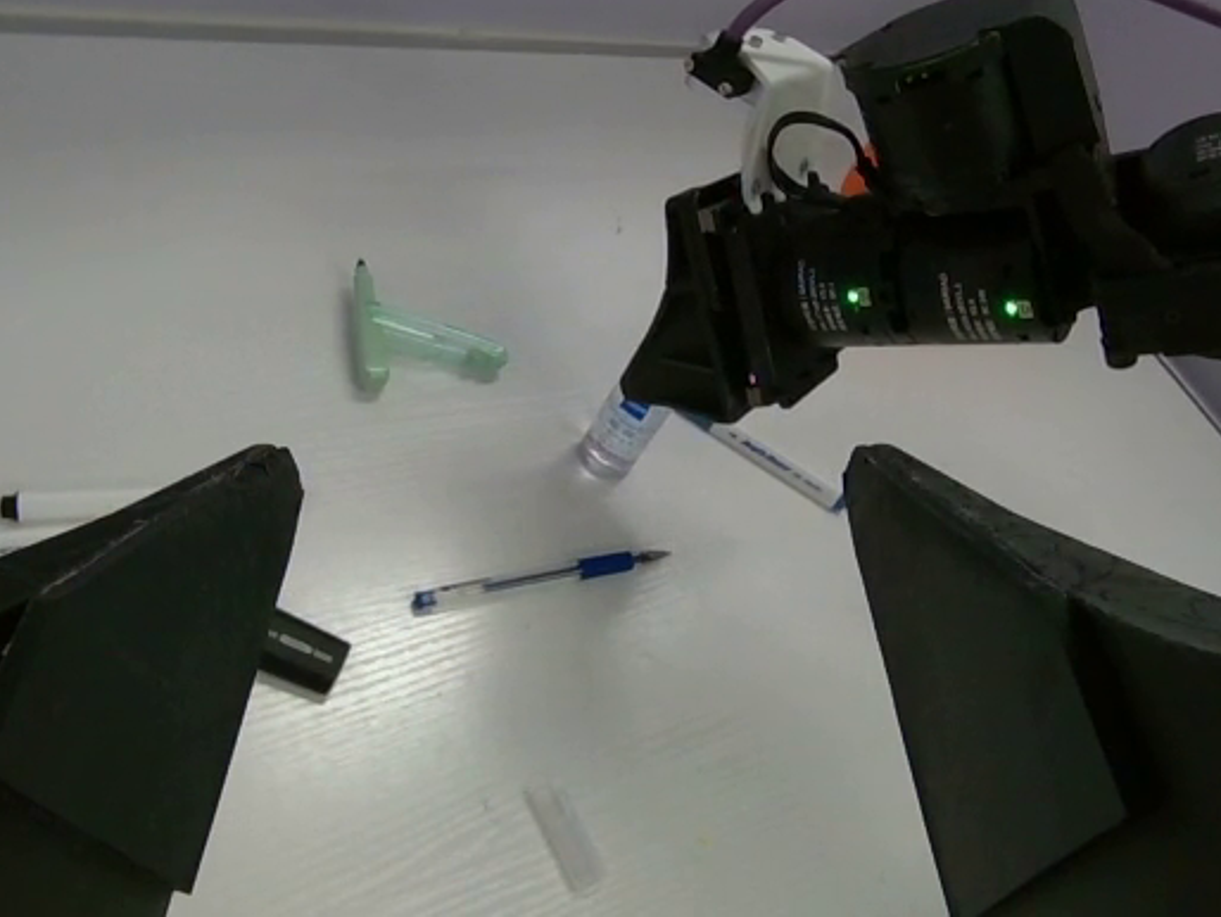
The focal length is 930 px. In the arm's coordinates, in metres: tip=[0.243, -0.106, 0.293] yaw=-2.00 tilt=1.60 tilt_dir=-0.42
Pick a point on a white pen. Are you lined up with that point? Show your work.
White pen: pixel (775, 459)
Where the gripper would land if lowered straight down: (342, 865)
Offset right in the image ≈ 0.214 m
Offset up in the image ≈ 0.232 m
Image right, in the arm's axes = (cos(yaw), sin(yaw)) = (cos(-2.00), sin(-2.00)) = (-0.416, -0.909)
Image up, in the arm's axes = (-sin(yaw), cos(yaw)) = (0.909, -0.416)
Move = offset right × image right + offset up × image up = 0.214 × (-0.416, -0.909) + 0.232 × (0.909, -0.416) = (0.122, -0.291) m
New position = tip + move = (0.243, -0.106) + (0.122, -0.291) = (0.365, -0.397) m
Distance to move = √(0.122² + (-0.291)²) = 0.316 m
Lined up (within 0.02 m)? 0.316 ≥ 0.02, so no
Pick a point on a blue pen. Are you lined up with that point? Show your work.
Blue pen: pixel (426, 602)
Where the gripper would land if lowered straight down: (342, 865)
Offset right in the image ≈ 0.018 m
Offset up in the image ≈ 0.109 m
Image right, in the arm's axes = (cos(yaw), sin(yaw)) = (cos(-2.00), sin(-2.00)) = (-0.416, -0.909)
Image up, in the arm's axes = (-sin(yaw), cos(yaw)) = (0.909, -0.416)
Move = offset right × image right + offset up × image up = 0.018 × (-0.416, -0.909) + 0.109 × (0.909, -0.416) = (0.092, -0.062) m
New position = tip + move = (0.243, -0.106) + (0.092, -0.062) = (0.335, -0.168) m
Distance to move = √(0.092² + (-0.062)²) = 0.111 m
Lined up (within 0.02 m)? 0.111 ≥ 0.02, so no
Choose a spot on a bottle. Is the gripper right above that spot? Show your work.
Bottle: pixel (628, 424)
Where the gripper would land if lowered straight down: (342, 865)
Offset right in the image ≈ 0.105 m
Offset up in the image ≈ 0.204 m
Image right, in the arm's axes = (cos(yaw), sin(yaw)) = (cos(-2.00), sin(-2.00)) = (-0.416, -0.909)
Image up, in the arm's axes = (-sin(yaw), cos(yaw)) = (0.909, -0.416)
Move = offset right × image right + offset up × image up = 0.105 × (-0.416, -0.909) + 0.204 × (0.909, -0.416) = (0.142, -0.180) m
New position = tip + move = (0.243, -0.106) + (0.142, -0.180) = (0.385, -0.286) m
Distance to move = √(0.142² + (-0.180)²) = 0.229 m
Lined up (within 0.02 m)? 0.229 ≥ 0.02, so no
